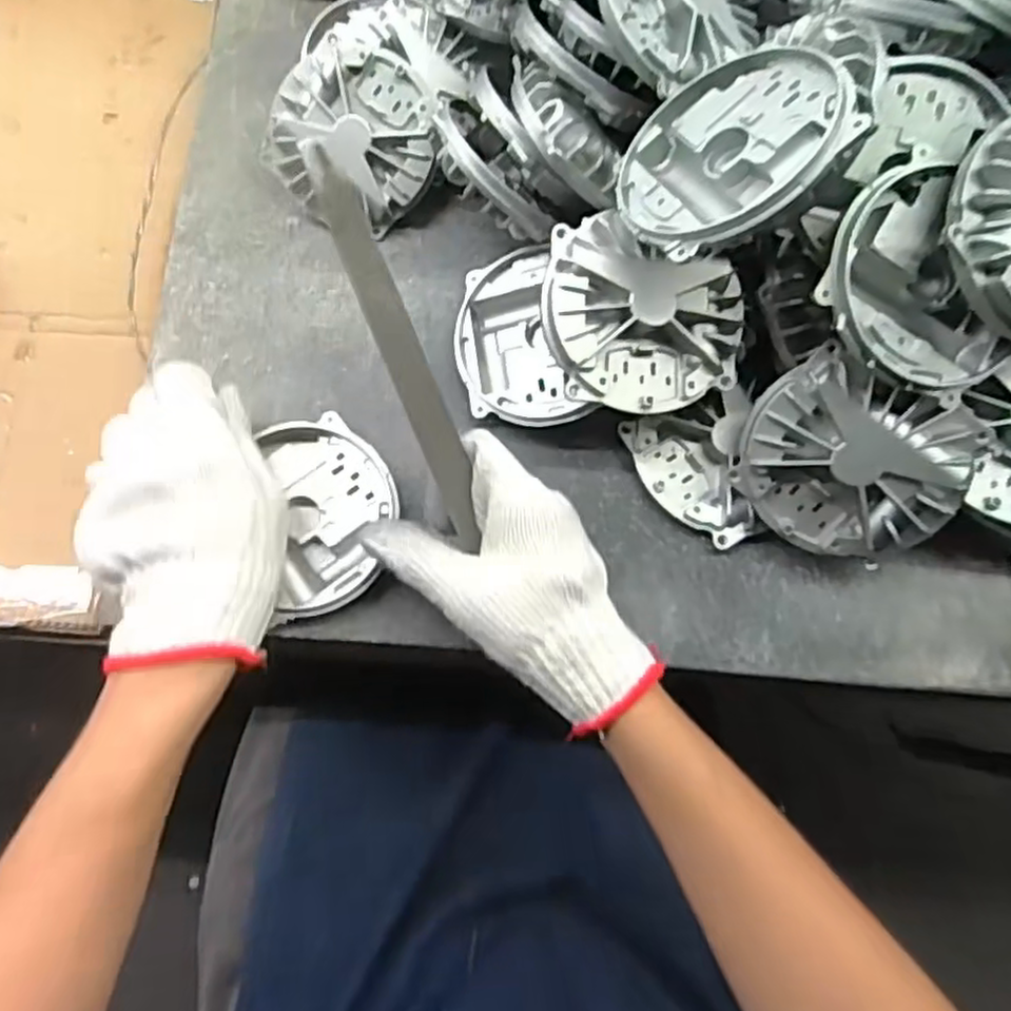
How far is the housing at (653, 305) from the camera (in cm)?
40.2
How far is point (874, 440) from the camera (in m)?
0.384
